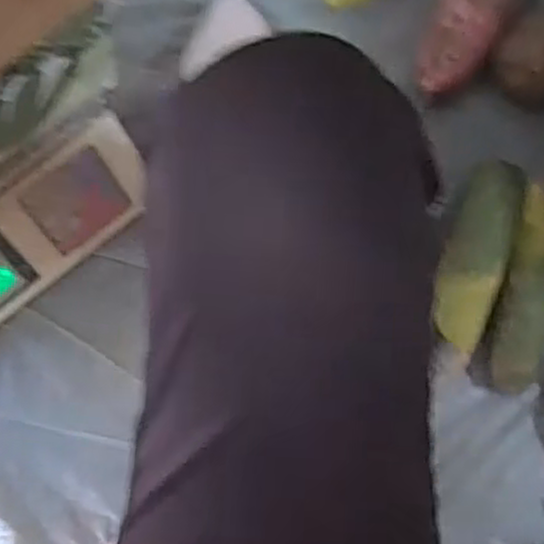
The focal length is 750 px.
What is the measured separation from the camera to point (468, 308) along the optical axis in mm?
702

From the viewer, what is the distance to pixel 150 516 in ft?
1.147

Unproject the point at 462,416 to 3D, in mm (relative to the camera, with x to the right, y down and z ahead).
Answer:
(181, 139, 715)

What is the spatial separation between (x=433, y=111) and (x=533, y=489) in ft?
1.260

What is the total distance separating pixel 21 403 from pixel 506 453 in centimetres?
46.0

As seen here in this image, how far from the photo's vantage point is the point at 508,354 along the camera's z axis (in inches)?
28.00

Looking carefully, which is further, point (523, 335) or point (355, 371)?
point (523, 335)

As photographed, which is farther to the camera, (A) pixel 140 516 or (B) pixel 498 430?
(B) pixel 498 430

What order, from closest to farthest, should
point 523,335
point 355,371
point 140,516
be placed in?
point 355,371
point 140,516
point 523,335

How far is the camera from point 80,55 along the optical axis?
1.709ft

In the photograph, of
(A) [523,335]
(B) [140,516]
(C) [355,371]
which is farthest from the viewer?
(A) [523,335]

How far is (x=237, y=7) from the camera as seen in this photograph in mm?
703

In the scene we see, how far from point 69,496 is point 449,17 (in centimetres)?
55.2

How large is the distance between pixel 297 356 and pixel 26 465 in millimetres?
460

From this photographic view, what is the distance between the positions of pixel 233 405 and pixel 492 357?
0.473 m

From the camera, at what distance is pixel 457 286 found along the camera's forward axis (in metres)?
0.704

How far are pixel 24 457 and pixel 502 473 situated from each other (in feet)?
1.483

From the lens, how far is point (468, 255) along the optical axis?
701 mm

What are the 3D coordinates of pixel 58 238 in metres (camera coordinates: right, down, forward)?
(-0.187, -0.028, 0.658)

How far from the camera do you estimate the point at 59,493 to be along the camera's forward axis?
667 mm

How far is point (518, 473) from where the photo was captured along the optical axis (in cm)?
72.7

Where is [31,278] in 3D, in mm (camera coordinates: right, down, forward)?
(-214, 7, 663)

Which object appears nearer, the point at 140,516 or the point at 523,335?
the point at 140,516
